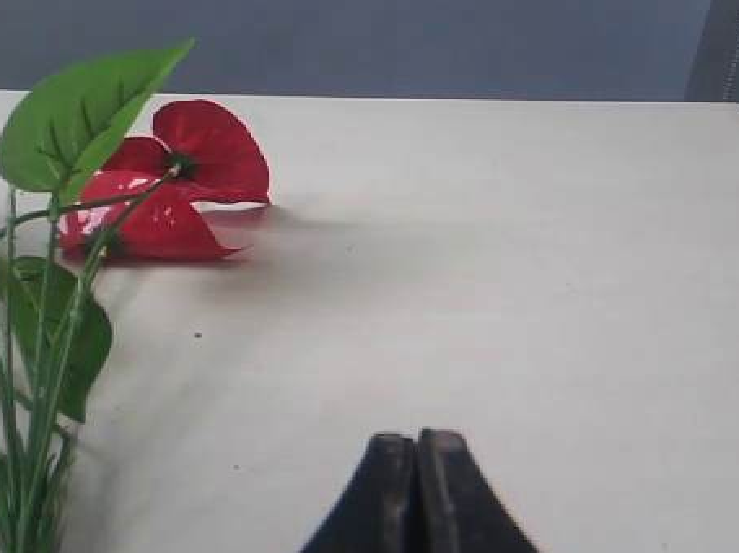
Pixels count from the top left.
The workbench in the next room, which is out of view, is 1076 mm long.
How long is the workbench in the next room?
The workbench in the next room is 1076 mm long.
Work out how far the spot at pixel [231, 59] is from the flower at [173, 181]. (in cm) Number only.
56.4
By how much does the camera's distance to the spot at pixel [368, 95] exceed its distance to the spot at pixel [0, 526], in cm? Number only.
73.0
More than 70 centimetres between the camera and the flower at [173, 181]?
No
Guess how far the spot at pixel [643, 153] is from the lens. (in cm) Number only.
60.3
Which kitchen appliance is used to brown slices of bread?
A toaster
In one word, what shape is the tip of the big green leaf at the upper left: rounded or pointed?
Pointed
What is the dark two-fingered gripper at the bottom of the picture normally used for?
Grasping and holding objects
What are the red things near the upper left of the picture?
Red flowers
